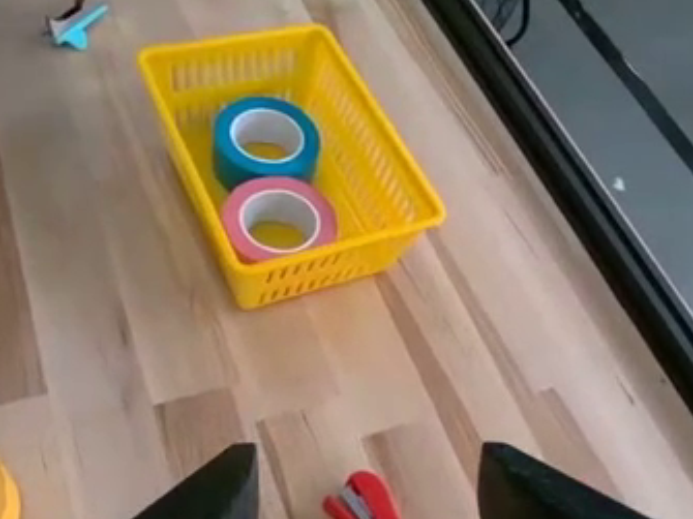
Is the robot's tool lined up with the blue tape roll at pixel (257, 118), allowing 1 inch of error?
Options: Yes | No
No
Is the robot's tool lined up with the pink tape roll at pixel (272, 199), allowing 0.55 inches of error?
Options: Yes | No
No
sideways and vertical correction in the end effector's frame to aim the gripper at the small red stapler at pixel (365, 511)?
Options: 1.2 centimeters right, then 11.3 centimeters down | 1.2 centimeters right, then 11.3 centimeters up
1.2 centimeters right, then 11.3 centimeters down
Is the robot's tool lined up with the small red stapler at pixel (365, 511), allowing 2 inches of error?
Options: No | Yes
No
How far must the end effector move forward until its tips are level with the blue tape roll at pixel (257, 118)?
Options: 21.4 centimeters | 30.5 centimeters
30.5 centimeters
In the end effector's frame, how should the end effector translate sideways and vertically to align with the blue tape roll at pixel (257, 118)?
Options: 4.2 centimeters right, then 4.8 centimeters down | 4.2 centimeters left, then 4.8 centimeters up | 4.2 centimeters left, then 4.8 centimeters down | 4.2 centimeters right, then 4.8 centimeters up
4.2 centimeters left, then 4.8 centimeters up
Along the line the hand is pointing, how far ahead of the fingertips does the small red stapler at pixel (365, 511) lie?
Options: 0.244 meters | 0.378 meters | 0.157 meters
0.157 meters
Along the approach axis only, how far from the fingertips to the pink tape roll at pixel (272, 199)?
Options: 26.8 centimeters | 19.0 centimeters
26.8 centimeters
